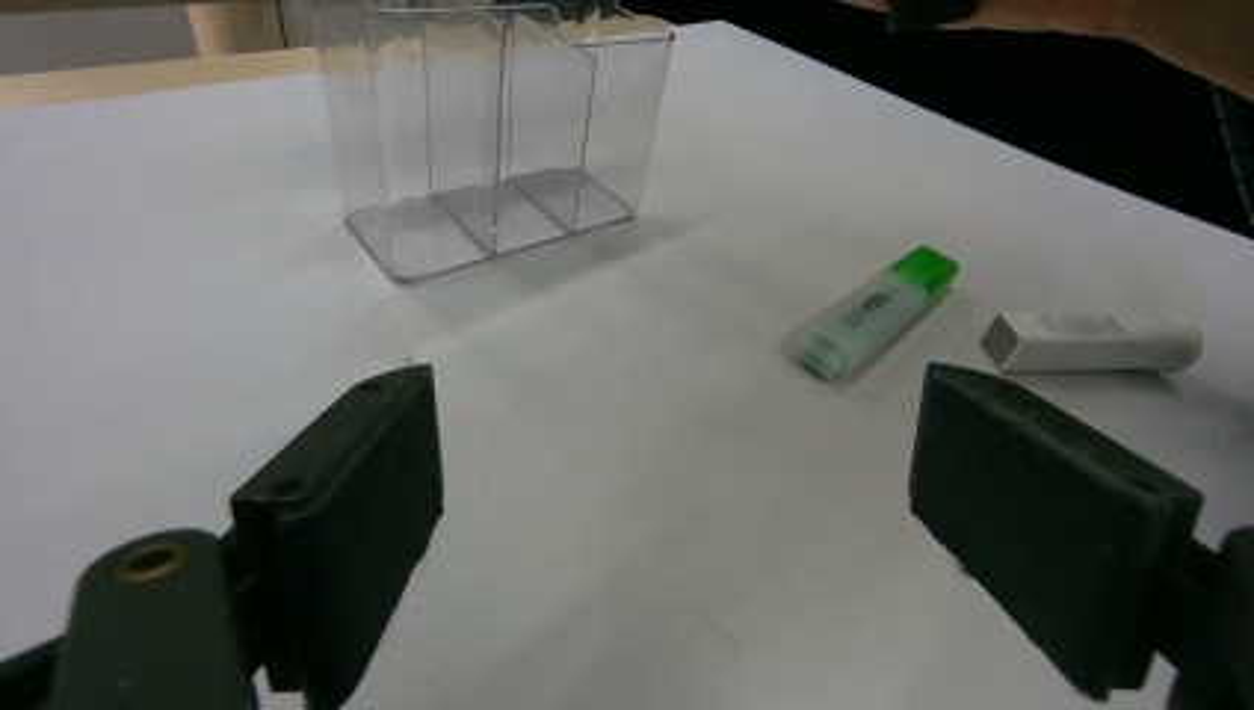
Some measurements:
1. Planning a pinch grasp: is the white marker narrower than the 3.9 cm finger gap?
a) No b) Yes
b) Yes
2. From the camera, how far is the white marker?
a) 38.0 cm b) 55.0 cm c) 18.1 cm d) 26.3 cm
d) 26.3 cm
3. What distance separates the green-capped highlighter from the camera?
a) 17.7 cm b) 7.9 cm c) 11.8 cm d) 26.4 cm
d) 26.4 cm
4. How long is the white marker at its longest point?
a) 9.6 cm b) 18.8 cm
a) 9.6 cm
